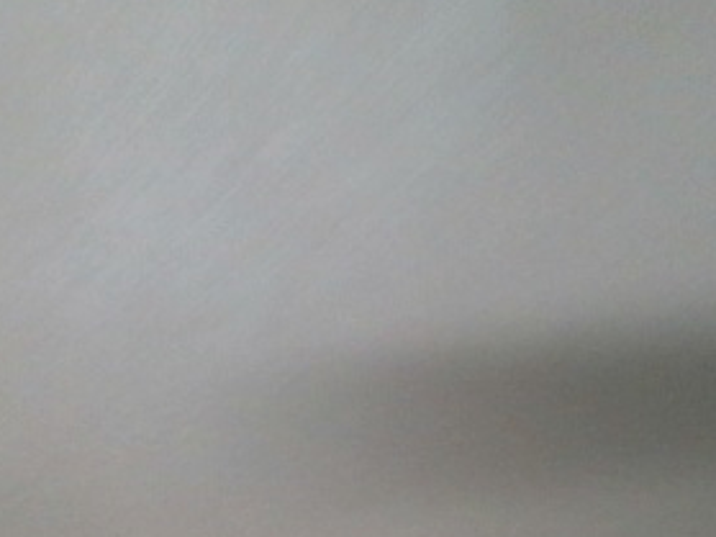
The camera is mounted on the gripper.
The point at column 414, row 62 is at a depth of 21cm.
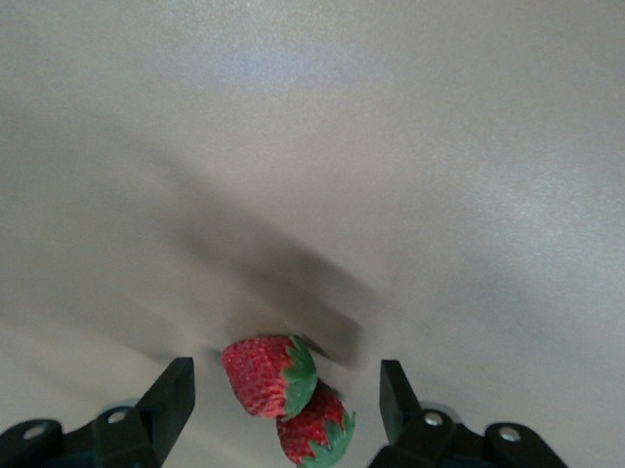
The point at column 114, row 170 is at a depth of 14cm.
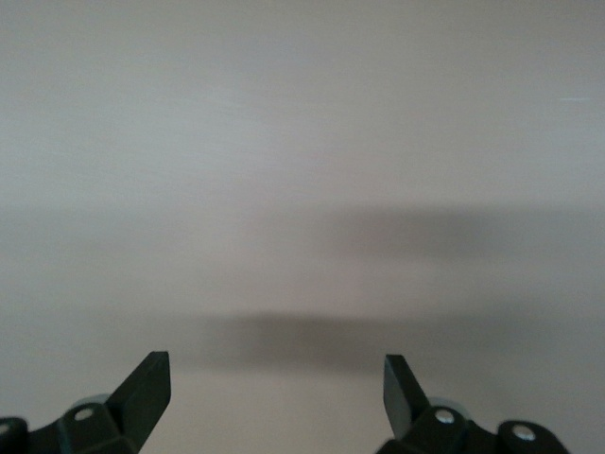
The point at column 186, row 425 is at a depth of 25cm.
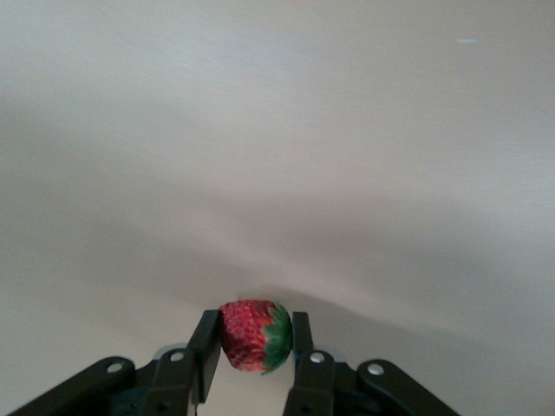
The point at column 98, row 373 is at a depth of 11cm.
